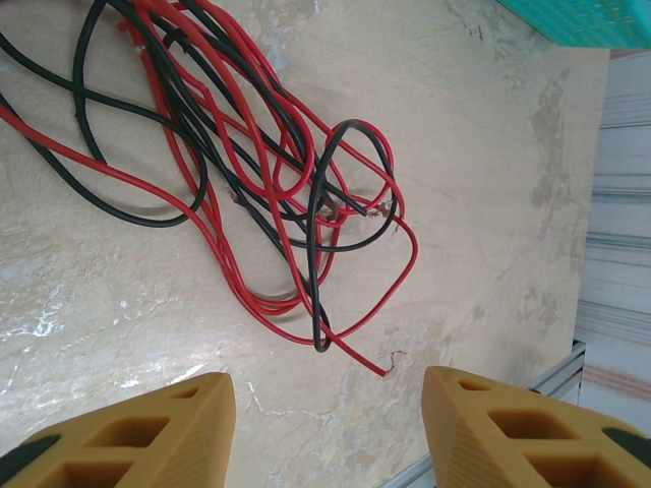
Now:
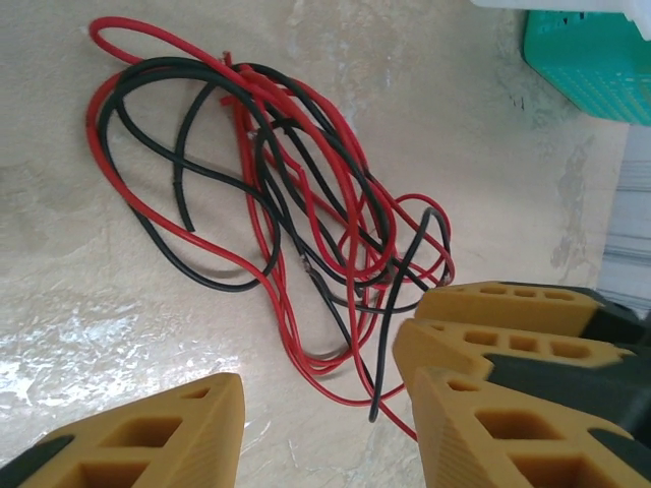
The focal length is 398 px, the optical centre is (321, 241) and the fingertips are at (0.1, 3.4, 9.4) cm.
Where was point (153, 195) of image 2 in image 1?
[54, 128]
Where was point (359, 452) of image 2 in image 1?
[332, 396]
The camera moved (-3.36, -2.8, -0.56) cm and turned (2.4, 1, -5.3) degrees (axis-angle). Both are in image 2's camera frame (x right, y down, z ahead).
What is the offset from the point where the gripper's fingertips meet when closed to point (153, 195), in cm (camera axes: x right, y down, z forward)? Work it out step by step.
Same point in image 1: (54, 128)
Lens distortion: small
Corrected for the turn = (54, 128) rotated by (-2.4, -1, 5.3) degrees = (58, 120)
Disparity in x = 58 - 153 = -95 px
Pixels from centre = 58 - 321 = -263 px
Depth = (focal length × move right - pixels from centre × move ahead) / disparity = (398 × (-3.36) - (-263) × (-0.56)) / (-95) = (-1337.28 - 147.28) / (-95) = -1484.56 / (-95) = 15.6 cm
Right of the camera = (x - centre x) × depth / focal length = (153 - 321) × 15.6 / 398 = -6.6 cm
Down from the camera = (y - centre y) × depth / focal length = (195 - 241) × 15.6 / 398 = -1.8 cm
From the fingertips = (right, down, depth) - fingertips = (-6.6, -1.8, 15.6) - (0.1, 3.4, 9.4) = (-6.7, -5.2, 6.2) cm
Is that point where the fingertips would close? no
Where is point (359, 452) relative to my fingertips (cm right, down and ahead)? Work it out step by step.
Same point in image 1: (332, 396)
Lens distortion: small
Corrected for the turn = (332, 396) rotated by (-2.4, -1, 5.3) degrees = (310, 416)
Disparity in x = 310 - 359 = -49 px
Pixels from centre = 310 - 321 = -11 px
Depth = (focal length × move right - pixels from centre × move ahead) / disparity = (398 × (-3.36) - (-11) × (-0.56)) / (-49) = (-1337.28 - 6.16) / (-49) = -1343.44 / (-49) = 27.4 cm
Right of the camera ≈ 2.7 cm
Down from the camera ≈ 14.7 cm
From the fingertips = (right, down, depth) - fingertips = (2.7, 14.7, 27.4) - (0.1, 3.4, 9.4) = (2.6, 11.3, 18.0) cm
Is that point where the fingertips would close? no
